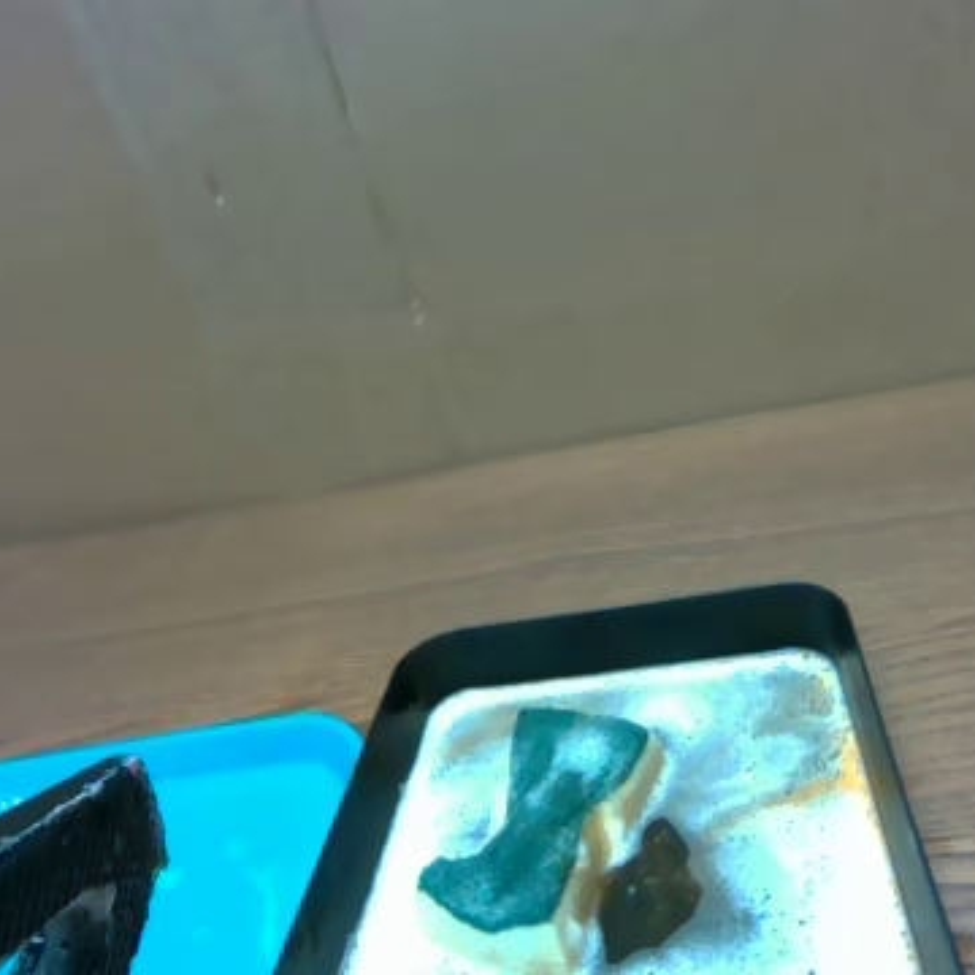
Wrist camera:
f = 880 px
Is the TCP nearer the sponge seen at (507, 897) or the smaller black tray seen at (773, 618)?

The sponge.

